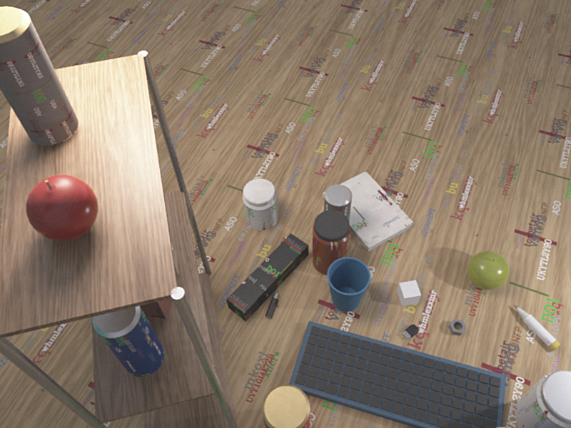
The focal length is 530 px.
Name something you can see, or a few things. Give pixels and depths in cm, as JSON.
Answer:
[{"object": "plug", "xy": [410, 331], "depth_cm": 98.9}, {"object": "jar", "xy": [330, 239], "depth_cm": 96.6}, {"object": "cube", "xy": [409, 292], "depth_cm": 100.9}, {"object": "can", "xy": [33, 82], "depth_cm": 49.9}]

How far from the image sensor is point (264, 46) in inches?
59.64

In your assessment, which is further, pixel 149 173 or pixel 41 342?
pixel 41 342

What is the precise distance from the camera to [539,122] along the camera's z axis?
130.5 cm

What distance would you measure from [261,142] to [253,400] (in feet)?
2.029

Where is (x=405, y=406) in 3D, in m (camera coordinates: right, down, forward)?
(0.203, 0.325, 0.902)

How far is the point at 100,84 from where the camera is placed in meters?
0.621

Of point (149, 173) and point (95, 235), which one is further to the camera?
point (149, 173)

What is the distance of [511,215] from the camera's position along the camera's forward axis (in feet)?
3.760

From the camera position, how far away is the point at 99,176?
537mm

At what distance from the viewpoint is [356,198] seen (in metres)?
1.169

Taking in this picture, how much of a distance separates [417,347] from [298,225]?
1.147 feet

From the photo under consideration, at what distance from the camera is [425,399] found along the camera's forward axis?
91.0cm

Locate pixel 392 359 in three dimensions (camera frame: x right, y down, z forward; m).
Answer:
(0.191, 0.260, 0.950)

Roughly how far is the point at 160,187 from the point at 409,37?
119.8 centimetres

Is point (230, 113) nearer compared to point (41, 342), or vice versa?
point (41, 342)

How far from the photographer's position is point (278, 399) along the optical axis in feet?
2.701

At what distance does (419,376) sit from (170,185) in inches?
26.61
